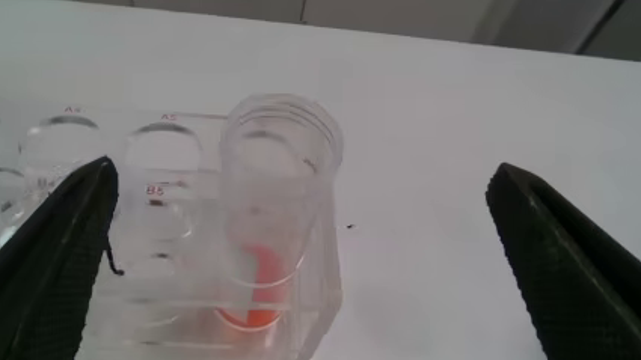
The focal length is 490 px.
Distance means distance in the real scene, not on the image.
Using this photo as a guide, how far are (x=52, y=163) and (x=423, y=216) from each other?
0.18 metres

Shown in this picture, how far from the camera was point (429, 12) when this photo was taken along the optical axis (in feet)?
3.05

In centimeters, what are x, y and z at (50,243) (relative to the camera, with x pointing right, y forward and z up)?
(-5.0, 8.4, -1.2)

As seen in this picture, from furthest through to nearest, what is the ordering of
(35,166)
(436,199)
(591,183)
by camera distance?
(591,183)
(436,199)
(35,166)

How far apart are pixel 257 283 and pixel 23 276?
0.09 meters

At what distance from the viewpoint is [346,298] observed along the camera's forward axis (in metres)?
0.22

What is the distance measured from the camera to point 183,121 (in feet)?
0.60

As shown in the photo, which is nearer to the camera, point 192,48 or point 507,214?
point 507,214

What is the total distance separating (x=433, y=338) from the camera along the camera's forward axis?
22.2 cm

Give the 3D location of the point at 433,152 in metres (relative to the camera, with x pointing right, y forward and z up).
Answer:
(0.064, 0.294, 0.016)

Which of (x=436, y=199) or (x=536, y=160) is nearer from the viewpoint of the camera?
(x=436, y=199)

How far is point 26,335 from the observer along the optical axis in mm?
68

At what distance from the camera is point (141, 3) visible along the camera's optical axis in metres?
1.07

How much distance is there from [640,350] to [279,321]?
132 mm

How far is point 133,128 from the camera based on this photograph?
0.18 meters

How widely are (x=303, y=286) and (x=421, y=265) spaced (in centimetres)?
10.3

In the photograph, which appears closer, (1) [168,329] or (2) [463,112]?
(1) [168,329]

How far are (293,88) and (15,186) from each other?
0.593 feet

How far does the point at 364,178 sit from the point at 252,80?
0.310ft

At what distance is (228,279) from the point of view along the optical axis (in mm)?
160

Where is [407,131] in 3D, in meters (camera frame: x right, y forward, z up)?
(0.051, 0.301, 0.029)

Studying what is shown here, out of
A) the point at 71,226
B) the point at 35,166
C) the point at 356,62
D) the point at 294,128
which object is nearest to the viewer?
the point at 71,226

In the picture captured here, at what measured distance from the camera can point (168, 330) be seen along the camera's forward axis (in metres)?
0.20
